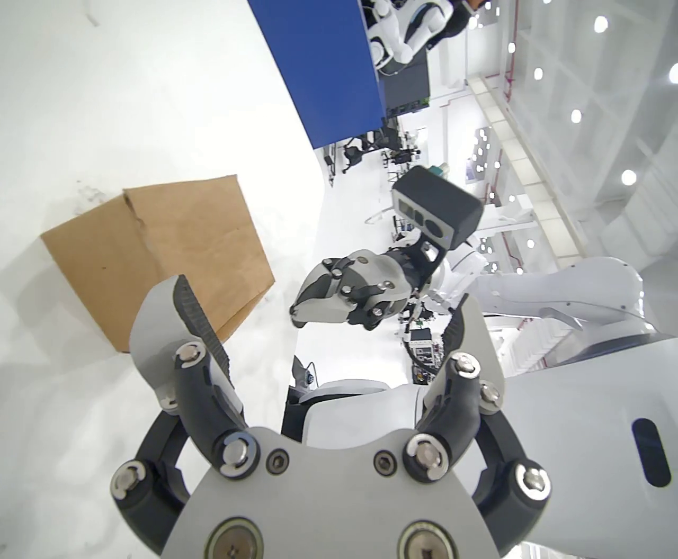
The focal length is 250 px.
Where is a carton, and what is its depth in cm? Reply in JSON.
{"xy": [159, 248], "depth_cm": 11.8}
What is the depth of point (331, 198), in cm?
281.1
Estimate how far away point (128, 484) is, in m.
0.062
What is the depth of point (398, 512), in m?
0.046
